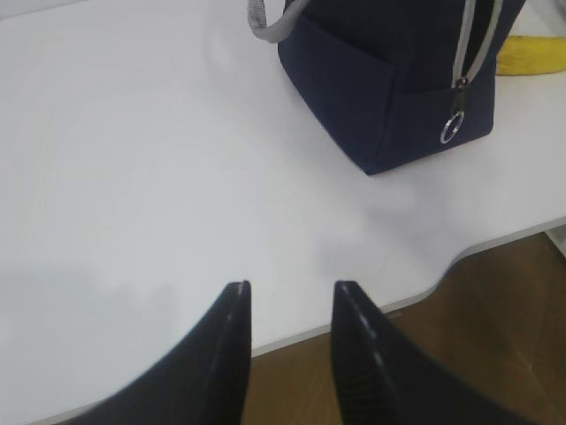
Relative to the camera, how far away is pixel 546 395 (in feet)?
2.959

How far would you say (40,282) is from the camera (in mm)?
379

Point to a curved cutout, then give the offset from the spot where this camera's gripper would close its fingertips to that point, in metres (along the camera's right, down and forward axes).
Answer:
(442,275), offset (0.130, 0.033, 0.243)

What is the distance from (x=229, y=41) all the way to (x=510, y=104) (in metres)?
0.351

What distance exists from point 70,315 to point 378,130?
0.300 m

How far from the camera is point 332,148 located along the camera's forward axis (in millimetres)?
449

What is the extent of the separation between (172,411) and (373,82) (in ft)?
1.059

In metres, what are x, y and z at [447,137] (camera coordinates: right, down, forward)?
(0.153, -0.056, 0.409)

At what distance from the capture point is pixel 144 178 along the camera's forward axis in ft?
1.454

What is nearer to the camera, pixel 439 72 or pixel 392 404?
pixel 392 404

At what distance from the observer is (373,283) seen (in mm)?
359

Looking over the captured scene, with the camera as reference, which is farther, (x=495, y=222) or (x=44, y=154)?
(x=44, y=154)

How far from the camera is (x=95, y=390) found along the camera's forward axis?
1.056 feet

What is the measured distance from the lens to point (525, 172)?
16.32 inches

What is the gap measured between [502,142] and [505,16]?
0.467 feet

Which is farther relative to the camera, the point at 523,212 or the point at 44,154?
the point at 44,154

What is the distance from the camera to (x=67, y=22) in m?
0.628

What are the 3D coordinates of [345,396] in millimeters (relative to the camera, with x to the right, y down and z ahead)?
(14, 45, 100)
